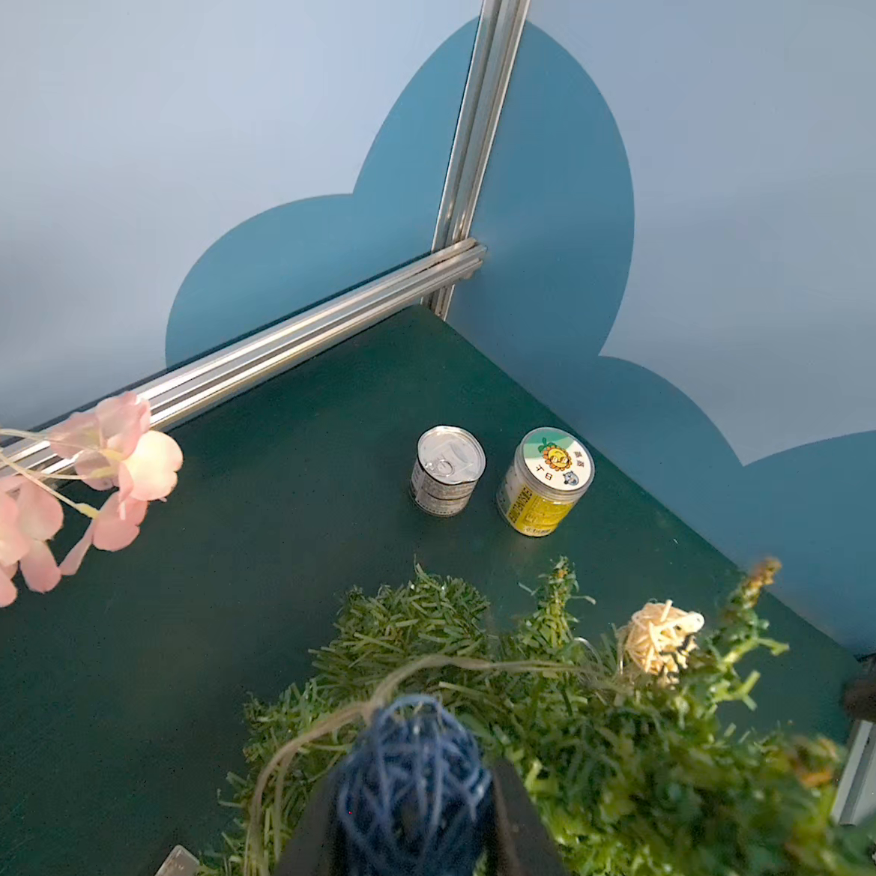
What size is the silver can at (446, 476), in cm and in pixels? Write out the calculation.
Actual span ≈ 9.2 cm
Edge pixels: (440, 515), (455, 427)
Apparent span = √((455 − 440)² + (515 − 427)²) = 89 px
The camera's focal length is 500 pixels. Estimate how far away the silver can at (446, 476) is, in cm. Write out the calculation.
Distance from the camera = focal length × actual span / apparent span = 500 × 9.2 / 89 = 51.7 cm
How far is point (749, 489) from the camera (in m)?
0.586
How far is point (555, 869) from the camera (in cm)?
6.7
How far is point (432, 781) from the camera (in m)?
0.082
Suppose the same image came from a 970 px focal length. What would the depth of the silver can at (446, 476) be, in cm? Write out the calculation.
Distance from the camera = focal length × actual span / apparent span = 970 × 9.2 / 89 = 100.3 cm
